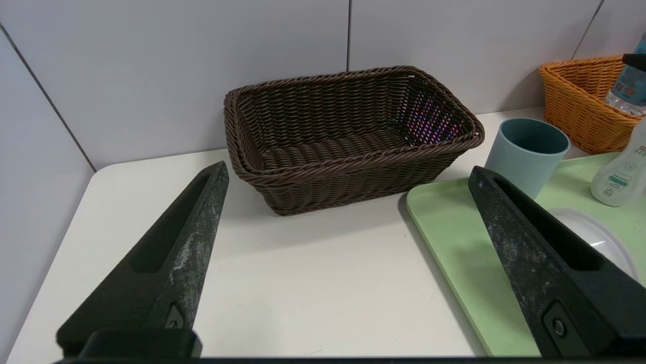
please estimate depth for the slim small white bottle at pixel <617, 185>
about 398 millimetres

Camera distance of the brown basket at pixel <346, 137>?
about 525 millimetres

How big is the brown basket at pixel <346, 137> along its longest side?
about 294 millimetres

